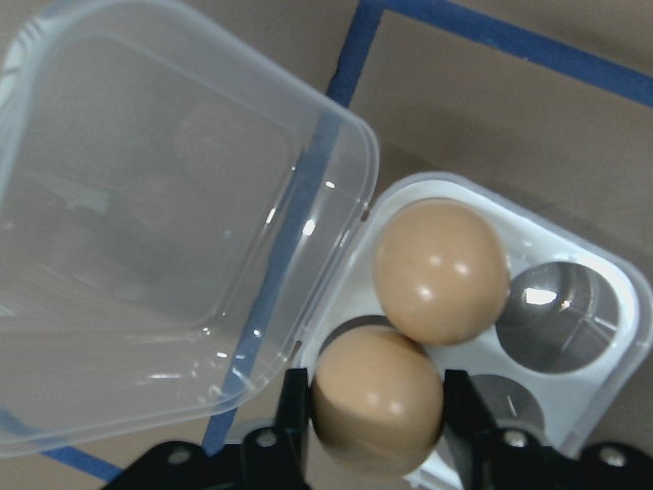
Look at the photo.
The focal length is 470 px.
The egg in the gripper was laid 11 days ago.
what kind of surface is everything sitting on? A plain tan surface marked with blue lines.
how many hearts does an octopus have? An octopus has three hearts.
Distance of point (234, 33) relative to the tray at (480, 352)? about 15.4 cm
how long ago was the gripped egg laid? It was laid 11 days ago.
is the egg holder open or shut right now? Open
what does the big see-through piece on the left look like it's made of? Clear plastic
